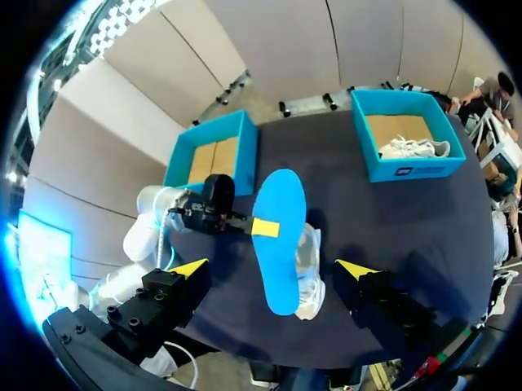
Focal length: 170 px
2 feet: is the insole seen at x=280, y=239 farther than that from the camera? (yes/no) no
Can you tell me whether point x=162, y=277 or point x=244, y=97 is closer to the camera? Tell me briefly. Point x=162, y=277 is in front.
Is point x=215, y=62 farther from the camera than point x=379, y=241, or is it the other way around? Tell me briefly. The more distant is point x=215, y=62.
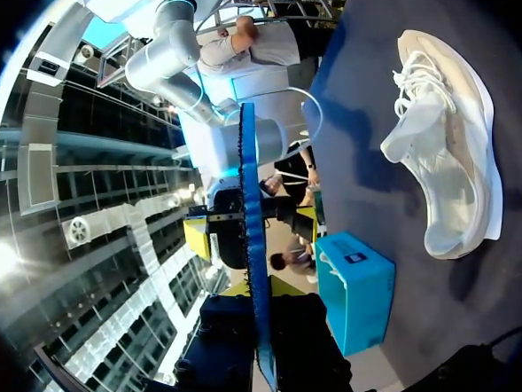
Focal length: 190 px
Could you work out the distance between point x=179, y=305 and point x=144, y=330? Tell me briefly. Best guess: 5.3 feet.
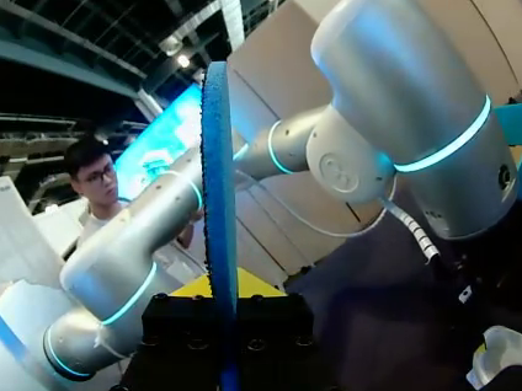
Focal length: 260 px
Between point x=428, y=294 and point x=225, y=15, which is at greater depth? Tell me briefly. The more distant is point x=225, y=15.
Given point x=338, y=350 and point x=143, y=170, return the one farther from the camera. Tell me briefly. Point x=143, y=170 is more distant.
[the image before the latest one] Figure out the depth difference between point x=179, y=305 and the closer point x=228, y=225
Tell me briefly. Around 14.9 feet deeper.
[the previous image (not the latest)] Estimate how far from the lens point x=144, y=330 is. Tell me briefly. 10.5 feet.
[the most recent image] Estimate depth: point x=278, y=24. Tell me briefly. Depth: 4.9 feet.
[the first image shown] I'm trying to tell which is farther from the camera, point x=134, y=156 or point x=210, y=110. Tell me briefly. Farther: point x=210, y=110
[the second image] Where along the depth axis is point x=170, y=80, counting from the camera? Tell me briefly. That's 1.2 feet.
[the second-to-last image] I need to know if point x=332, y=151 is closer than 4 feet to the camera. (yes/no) yes
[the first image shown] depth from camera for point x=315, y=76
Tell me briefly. 4.2 feet or so.
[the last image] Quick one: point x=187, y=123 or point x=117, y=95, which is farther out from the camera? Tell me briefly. point x=117, y=95
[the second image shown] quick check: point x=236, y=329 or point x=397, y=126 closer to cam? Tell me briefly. Point x=236, y=329 sits closer.
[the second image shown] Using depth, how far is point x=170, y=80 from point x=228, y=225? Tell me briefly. Around 1.3 feet.
